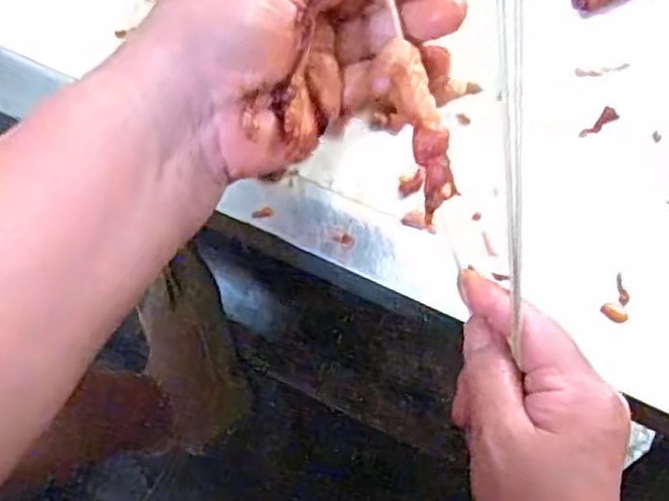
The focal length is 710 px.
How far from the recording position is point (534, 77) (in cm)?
42.0

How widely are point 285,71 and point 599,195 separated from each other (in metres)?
0.19

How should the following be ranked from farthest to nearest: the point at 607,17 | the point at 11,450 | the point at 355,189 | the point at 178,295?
the point at 178,295, the point at 607,17, the point at 355,189, the point at 11,450

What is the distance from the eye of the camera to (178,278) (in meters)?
0.71

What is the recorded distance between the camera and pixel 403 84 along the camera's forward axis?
1.039ft

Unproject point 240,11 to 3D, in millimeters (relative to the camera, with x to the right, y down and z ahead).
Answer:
(-31, -80, 275)

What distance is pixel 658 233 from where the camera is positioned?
373 mm

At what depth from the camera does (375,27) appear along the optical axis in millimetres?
331

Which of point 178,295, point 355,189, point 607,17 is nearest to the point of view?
point 355,189

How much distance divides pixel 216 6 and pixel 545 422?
192 millimetres

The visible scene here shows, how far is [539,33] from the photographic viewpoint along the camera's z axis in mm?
433

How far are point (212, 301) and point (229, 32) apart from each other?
468mm

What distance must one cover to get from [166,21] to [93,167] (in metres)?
0.06

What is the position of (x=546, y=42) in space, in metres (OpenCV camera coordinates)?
(0.123, -0.114, 0.431)

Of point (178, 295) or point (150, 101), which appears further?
point (178, 295)

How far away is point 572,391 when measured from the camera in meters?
0.27

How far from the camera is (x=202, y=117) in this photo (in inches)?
10.96

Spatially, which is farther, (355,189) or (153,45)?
(355,189)

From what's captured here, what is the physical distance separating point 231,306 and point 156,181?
45.5 cm

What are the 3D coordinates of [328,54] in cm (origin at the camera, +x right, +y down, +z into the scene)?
(-0.1, -7.9, 32.9)

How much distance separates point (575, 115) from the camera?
411mm

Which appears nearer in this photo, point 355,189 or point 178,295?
point 355,189

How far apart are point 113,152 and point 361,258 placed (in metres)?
0.14
